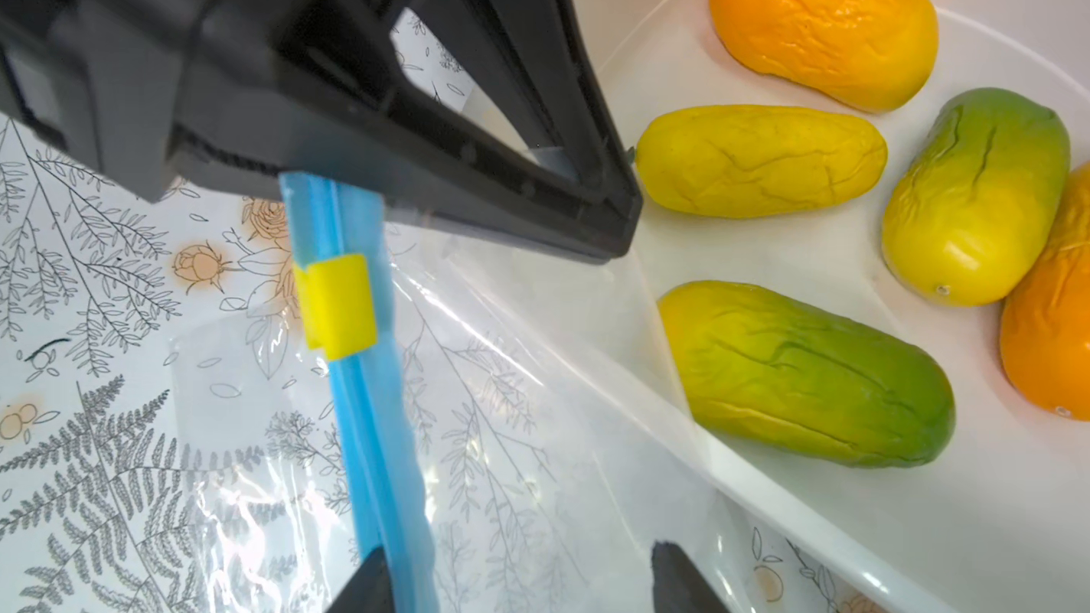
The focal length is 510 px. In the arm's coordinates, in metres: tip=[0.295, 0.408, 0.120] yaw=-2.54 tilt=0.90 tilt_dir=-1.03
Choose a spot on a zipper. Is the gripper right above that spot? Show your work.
Zipper: at (383, 452)
Spot straight below the gripper: (495, 553)
Error right in the image: about -0.025 m
Error up in the image: about 0.017 m
Image right, in the arm's axes = (cos(yaw), sin(yaw)) = (cos(-2.54), sin(-2.54)) = (-0.824, -0.566)
Image up, in the arm's axes = (-sin(yaw), cos(yaw)) = (0.566, -0.824)
Move = error right * image right + error up * image up = -0.025 * (-0.824, -0.566) + 0.017 * (0.566, -0.824) = (0.030, 0.000) m
New position = tip + move = (0.295, 0.408) + (0.030, 0.000) = (0.325, 0.408) m
Length of the move = sqrt(0.030^2 + 0.000^2) = 0.030 m
Lined up (within 0.02 m)? 0.030 >= 0.02, so no
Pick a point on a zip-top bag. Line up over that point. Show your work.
Zip-top bag: at (533, 412)
Spot straight below the gripper: (495, 553)
Error right in the image: about 0.015 m
Error up in the image: about 0.049 m
Image right, in the arm's axes = (cos(yaw), sin(yaw)) = (cos(-2.54), sin(-2.54)) = (-0.824, -0.566)
Image up, in the arm's axes = (-sin(yaw), cos(yaw)) = (0.566, -0.824)
Move = error right * image right + error up * image up = 0.015 * (-0.824, -0.566) + 0.049 * (0.566, -0.824) = (0.015, -0.049) m
New position = tip + move = (0.295, 0.408) + (0.015, -0.049) = (0.310, 0.359) m
Length of the move = sqrt(0.015^2 + (-0.049)^2) = 0.051 m
Already lined up (within 0.02 m)? 0.051 >= 0.02, so no
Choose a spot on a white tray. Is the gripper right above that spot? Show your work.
White tray: at (1049, 578)
Spot straight below the gripper: (495, 553)
Error right in the image: about 0.218 m
Error up in the image: about -0.005 m
Image right, in the arm's axes = (cos(yaw), sin(yaw)) = (cos(-2.54), sin(-2.54)) = (-0.824, -0.566)
Image up, in the arm's axes = (-sin(yaw), cos(yaw)) = (0.566, -0.824)
Move = error right * image right + error up * image up = 0.218 * (-0.824, -0.566) + (-0.005) * (0.566, -0.824) = (-0.182, -0.119) m
New position = tip + move = (0.295, 0.408) + (-0.182, -0.119) = (0.113, 0.289) m
Length of the move = sqrt((-0.182)^2 + (-0.119)^2) = 0.217 m
Lined up (within 0.02 m)? 0.217 >= 0.02, so no
